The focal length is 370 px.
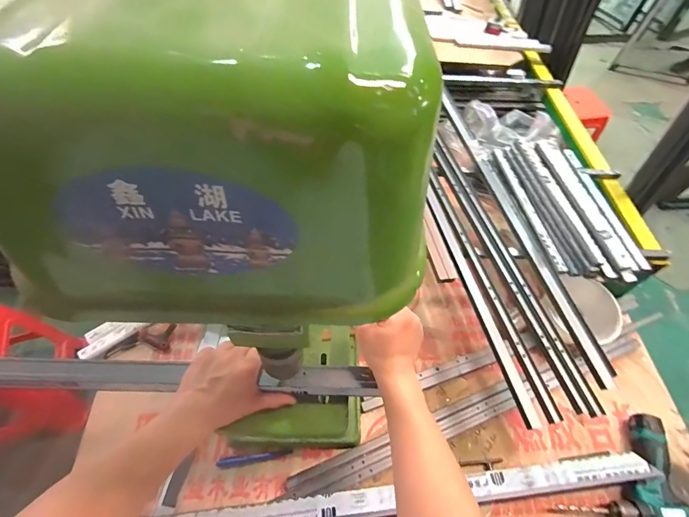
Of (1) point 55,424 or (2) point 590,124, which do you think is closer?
(1) point 55,424

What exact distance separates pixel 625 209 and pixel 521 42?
2.437 feet

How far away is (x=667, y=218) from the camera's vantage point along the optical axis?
201.5 centimetres

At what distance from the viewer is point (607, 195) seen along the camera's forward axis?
93.1 centimetres

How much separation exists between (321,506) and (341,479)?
0.068 metres

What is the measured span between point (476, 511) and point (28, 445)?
1.641 meters

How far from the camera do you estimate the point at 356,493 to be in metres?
0.633

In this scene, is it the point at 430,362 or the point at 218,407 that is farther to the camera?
the point at 430,362

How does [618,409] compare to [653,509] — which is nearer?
[653,509]

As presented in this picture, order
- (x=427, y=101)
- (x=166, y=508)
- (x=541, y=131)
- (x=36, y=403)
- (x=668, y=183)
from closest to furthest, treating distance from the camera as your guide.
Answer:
(x=427, y=101) < (x=166, y=508) < (x=541, y=131) < (x=36, y=403) < (x=668, y=183)

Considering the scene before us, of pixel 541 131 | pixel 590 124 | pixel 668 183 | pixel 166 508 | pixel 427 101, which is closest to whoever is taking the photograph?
pixel 427 101

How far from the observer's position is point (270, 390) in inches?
19.62

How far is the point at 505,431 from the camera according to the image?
75.1 centimetres

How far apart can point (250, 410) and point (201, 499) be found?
1.050 feet

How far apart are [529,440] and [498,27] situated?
128.7cm

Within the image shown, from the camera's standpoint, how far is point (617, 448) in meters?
0.736

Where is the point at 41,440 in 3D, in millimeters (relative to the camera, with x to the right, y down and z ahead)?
(-1105, 665, 1345)

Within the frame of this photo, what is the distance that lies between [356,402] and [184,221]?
0.691m

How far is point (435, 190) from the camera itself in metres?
0.847

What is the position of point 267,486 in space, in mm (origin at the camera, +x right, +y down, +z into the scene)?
(-139, 414, 671)

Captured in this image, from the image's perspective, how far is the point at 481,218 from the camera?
811mm

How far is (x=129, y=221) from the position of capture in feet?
0.411

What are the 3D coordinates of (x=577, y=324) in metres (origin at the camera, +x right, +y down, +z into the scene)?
(0.431, 0.123, 0.681)
